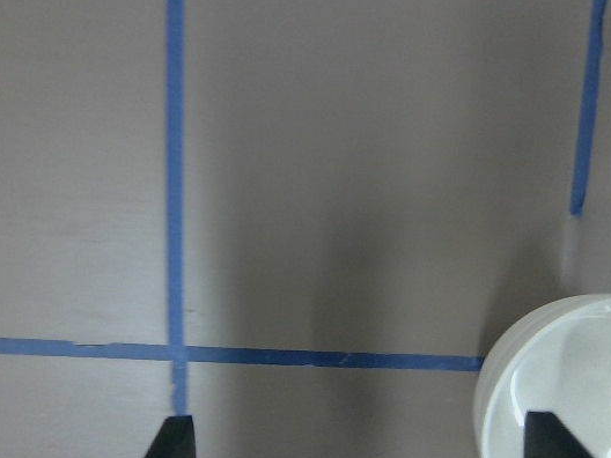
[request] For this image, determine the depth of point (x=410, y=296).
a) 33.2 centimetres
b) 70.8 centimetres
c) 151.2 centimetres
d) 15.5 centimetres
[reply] a
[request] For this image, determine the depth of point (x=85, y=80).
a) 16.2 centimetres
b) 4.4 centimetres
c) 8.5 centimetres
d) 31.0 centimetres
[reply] d
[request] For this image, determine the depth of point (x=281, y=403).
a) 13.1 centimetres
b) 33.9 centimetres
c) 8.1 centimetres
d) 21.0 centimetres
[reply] b
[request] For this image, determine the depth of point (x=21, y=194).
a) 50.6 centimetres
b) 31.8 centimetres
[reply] b
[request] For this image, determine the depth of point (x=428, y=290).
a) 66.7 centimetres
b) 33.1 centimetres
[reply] b
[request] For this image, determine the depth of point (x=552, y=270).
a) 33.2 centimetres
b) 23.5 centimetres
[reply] a
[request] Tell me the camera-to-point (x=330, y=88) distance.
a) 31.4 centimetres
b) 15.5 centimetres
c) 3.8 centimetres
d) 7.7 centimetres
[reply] a
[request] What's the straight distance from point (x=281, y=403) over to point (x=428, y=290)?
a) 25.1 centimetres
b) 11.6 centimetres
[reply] b
